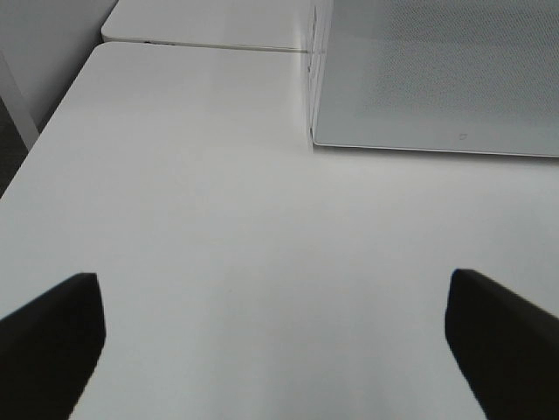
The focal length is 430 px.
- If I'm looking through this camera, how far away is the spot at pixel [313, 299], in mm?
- 389 mm
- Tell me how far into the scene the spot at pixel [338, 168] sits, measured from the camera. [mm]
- 500 mm
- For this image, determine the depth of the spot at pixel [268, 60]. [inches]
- 26 in
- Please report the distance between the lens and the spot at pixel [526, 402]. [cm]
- 9 cm
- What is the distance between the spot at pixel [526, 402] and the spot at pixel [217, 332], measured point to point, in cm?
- 31 cm
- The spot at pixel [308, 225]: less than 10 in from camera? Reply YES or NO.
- NO
